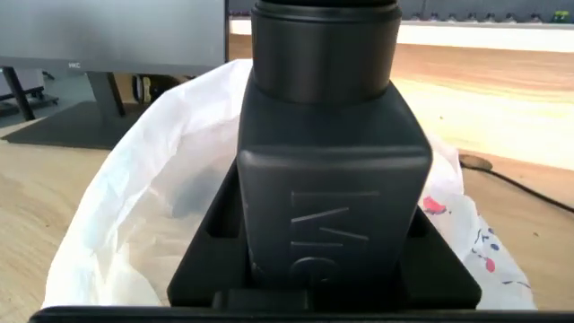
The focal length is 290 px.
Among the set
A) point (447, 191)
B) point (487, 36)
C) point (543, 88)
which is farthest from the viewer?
point (543, 88)

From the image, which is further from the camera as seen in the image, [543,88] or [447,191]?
[543,88]

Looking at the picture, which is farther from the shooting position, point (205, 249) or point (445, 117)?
point (445, 117)

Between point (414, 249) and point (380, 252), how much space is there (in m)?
0.017

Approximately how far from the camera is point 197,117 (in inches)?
6.60

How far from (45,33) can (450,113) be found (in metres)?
0.635

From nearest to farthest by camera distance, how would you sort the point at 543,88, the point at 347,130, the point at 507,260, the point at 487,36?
the point at 347,130
the point at 507,260
the point at 487,36
the point at 543,88

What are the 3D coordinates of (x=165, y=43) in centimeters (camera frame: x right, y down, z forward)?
(-17.3, -17.3, 42.2)

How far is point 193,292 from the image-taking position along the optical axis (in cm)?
6.5

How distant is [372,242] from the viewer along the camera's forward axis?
64mm

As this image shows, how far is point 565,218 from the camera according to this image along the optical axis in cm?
30.7

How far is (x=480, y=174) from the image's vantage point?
0.384 m

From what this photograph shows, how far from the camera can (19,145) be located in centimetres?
46.4

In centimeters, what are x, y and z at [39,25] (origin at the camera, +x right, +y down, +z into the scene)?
(-38.7, -21.7, 46.0)

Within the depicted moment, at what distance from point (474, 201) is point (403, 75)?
7.89 inches

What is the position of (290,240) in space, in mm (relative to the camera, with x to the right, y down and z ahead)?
(1, 17, 64)

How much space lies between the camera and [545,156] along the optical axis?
392 mm

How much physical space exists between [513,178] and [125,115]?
625 millimetres

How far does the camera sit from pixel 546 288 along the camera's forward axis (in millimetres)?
233

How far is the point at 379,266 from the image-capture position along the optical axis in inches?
2.71

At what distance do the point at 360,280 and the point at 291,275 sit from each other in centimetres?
1.7
